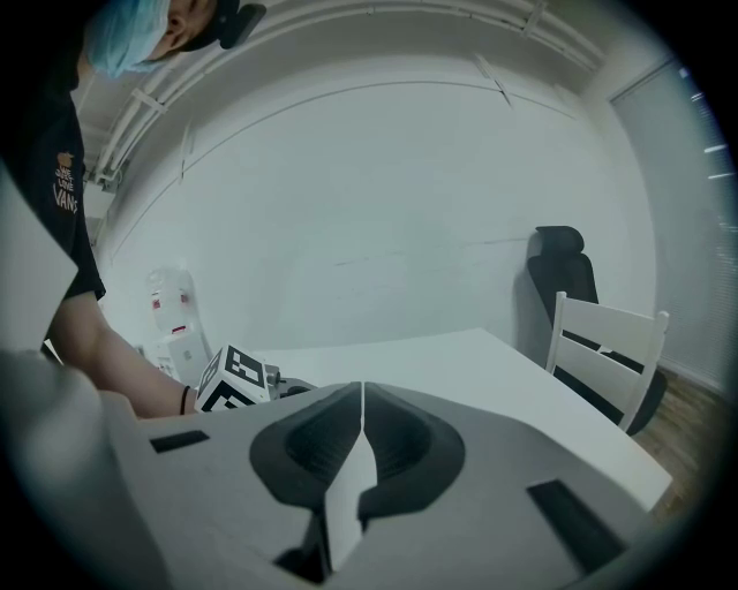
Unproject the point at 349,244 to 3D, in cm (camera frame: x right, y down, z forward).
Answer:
(-8.1, -23.9, 79.6)

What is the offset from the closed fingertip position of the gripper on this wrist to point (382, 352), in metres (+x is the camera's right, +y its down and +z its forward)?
(0.053, 0.119, 0.407)

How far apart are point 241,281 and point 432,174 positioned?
1.171 meters

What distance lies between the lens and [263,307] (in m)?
0.878

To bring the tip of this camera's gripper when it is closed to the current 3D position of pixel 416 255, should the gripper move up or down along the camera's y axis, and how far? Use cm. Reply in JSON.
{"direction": "up", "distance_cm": 24.1}

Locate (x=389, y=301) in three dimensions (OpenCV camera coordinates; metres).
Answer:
(0.103, 0.027, 0.815)

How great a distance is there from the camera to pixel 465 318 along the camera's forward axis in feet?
2.613

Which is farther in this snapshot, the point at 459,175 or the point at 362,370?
the point at 459,175

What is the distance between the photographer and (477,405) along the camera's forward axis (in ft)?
0.779

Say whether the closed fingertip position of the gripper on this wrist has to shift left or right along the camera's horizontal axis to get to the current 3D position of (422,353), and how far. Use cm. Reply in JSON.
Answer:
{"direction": "right", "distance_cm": 16.2}

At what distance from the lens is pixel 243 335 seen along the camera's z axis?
91.8 cm

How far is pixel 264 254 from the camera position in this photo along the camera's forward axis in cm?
83.9

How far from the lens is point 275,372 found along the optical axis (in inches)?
8.15

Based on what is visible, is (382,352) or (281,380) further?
(382,352)

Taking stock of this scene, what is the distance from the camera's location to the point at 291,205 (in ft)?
2.609

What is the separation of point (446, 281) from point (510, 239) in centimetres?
42.6

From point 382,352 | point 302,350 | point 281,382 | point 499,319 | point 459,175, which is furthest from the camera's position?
point 499,319

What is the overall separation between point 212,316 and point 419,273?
4.253 feet

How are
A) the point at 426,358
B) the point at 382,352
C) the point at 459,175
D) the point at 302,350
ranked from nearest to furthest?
the point at 426,358, the point at 382,352, the point at 302,350, the point at 459,175

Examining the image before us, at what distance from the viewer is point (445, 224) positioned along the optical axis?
748 mm

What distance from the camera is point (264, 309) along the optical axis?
2.886ft

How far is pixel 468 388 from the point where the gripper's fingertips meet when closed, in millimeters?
295

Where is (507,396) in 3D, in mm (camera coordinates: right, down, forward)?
(243, 176, 227)

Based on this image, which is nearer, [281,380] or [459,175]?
[281,380]

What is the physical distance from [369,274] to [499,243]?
0.680 meters

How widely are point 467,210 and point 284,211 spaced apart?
0.920 m

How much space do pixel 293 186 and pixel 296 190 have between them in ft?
0.123
